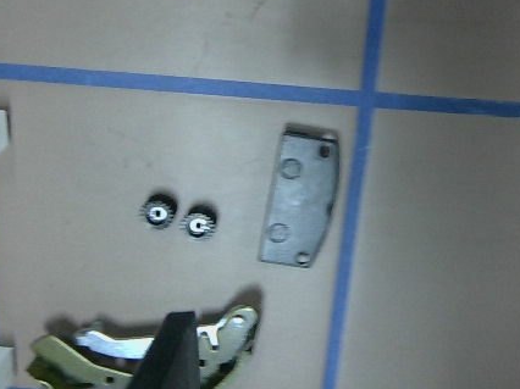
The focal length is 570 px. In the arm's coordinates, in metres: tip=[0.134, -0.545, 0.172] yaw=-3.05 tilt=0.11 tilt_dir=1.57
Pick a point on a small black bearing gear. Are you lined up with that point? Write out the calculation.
Small black bearing gear: at (158, 210)
Spot straight below the gripper: (348, 137)
Gap right in the picture: about -0.123 m
Gap up in the picture: about -0.046 m
Picture right, in the arm's axes = (cos(yaw), sin(yaw)) = (cos(-3.05), sin(-3.05)) = (-0.996, -0.091)
Picture up, in the arm's axes = (-sin(yaw), cos(yaw)) = (0.091, -0.996)
Move = gap right * picture right + gap up * picture up = -0.123 * (-0.996, -0.091) + (-0.046) * (0.091, -0.996) = (0.118, 0.057) m
Goal = tip + move = (0.134, -0.545) + (0.118, 0.057) = (0.252, -0.488) m
Length of the move = sqrt(0.118^2 + 0.057^2) = 0.131 m
Lined up (within 0.02 m)? 0.131 >= 0.02, so no
